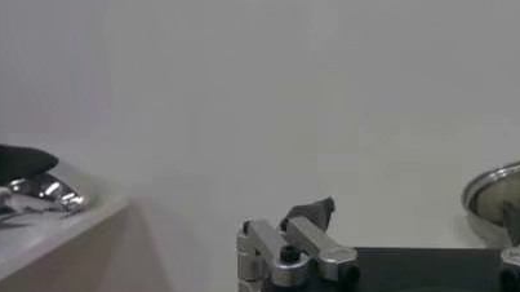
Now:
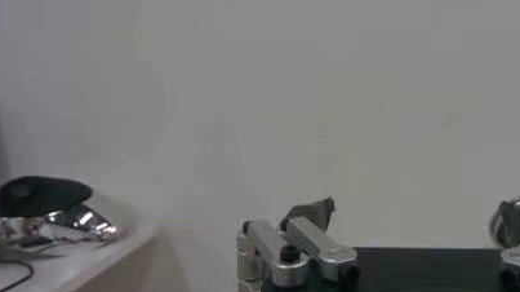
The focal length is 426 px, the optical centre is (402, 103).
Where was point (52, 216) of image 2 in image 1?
[15, 185]
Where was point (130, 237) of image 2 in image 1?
[99, 207]
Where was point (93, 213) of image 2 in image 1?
[60, 183]
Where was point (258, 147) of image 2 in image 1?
[233, 119]
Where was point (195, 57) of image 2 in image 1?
[167, 25]
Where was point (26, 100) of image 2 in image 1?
out of view
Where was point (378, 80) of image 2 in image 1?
[356, 53]
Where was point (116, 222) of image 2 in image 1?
[84, 193]
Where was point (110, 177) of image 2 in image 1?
[77, 147]
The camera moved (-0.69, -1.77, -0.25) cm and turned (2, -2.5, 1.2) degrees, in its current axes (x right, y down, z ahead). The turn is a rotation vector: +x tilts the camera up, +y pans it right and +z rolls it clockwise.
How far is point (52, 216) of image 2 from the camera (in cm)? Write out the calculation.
In image 1: (15, 185)
Lens distortion: too large to triangulate
Estimated depth: about 60.3 cm
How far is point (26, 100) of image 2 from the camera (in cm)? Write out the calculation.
In image 1: out of view, so can't triangulate
Estimated depth: about 66.0 cm
